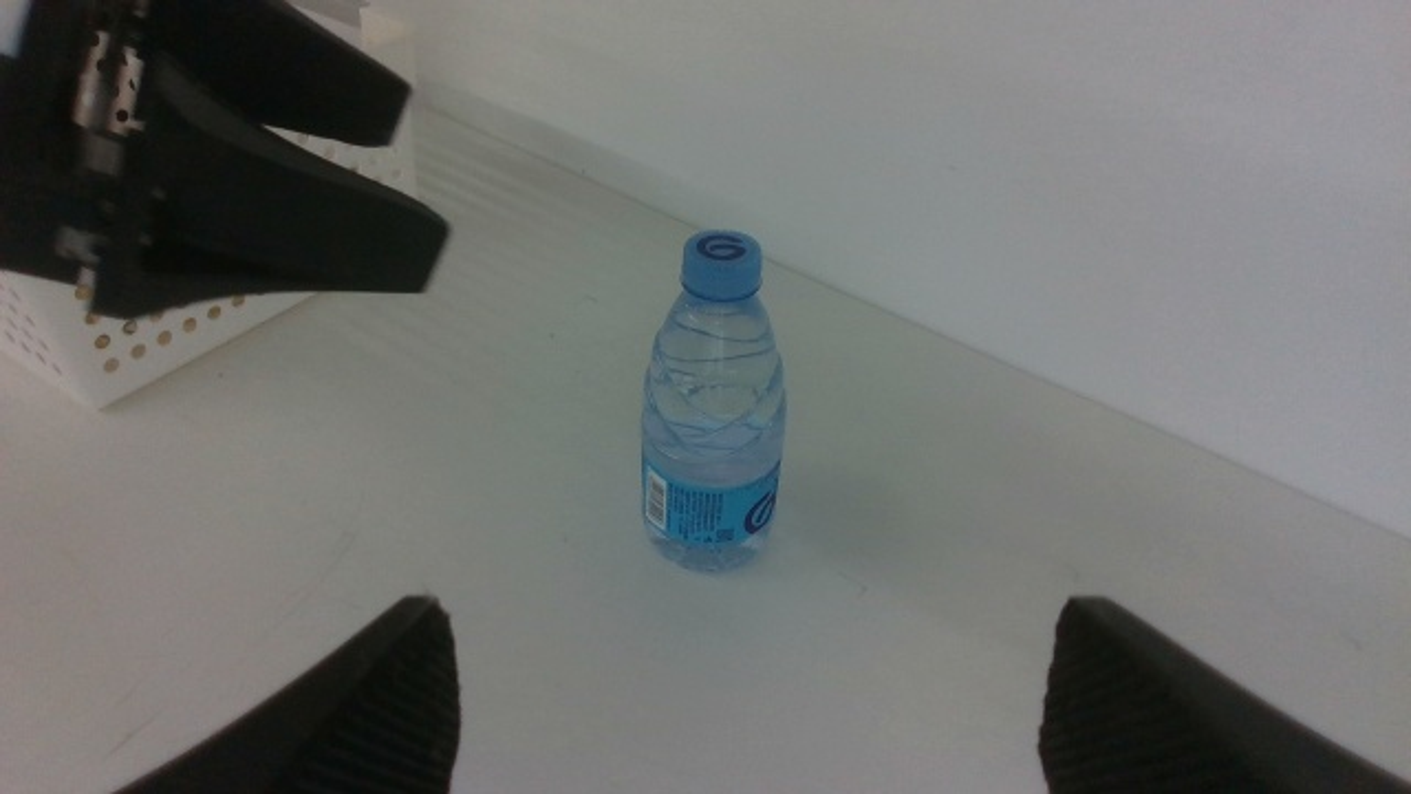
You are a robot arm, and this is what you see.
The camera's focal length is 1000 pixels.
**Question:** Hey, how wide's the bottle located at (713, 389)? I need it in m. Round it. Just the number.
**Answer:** 0.06

